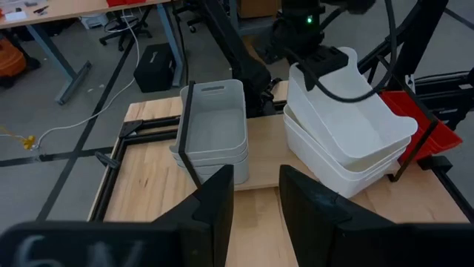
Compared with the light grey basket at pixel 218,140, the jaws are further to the right in the image.
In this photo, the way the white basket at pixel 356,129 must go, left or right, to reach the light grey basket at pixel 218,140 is left.
